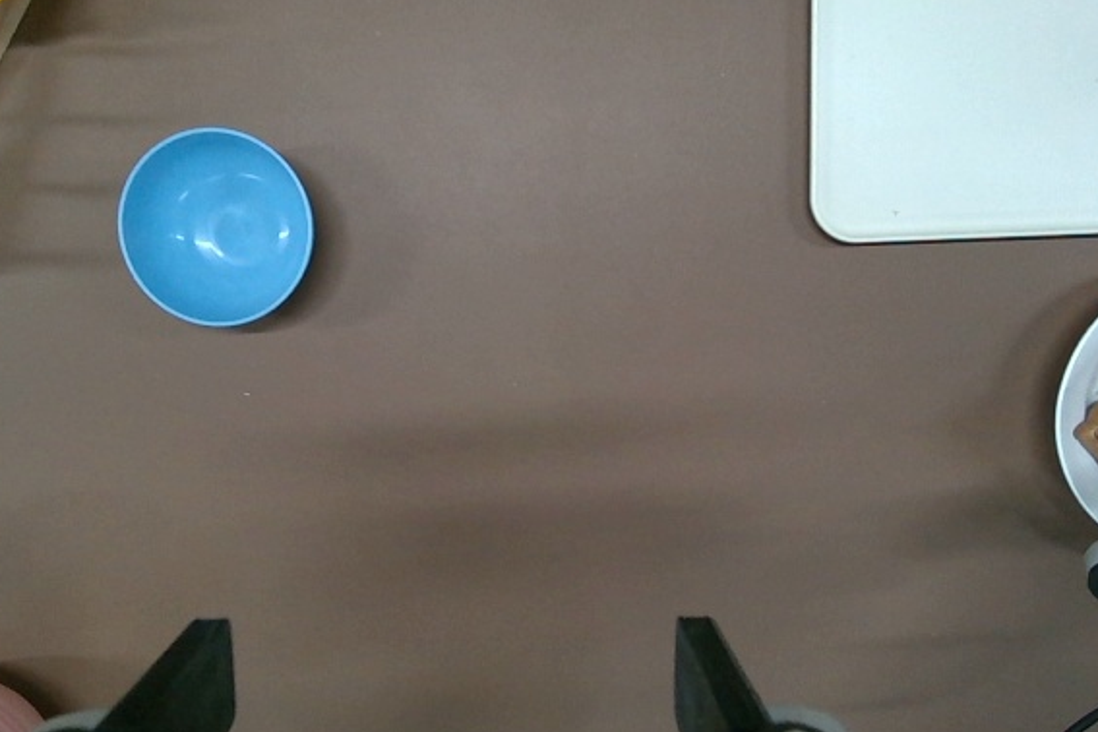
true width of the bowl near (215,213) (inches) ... 5.1
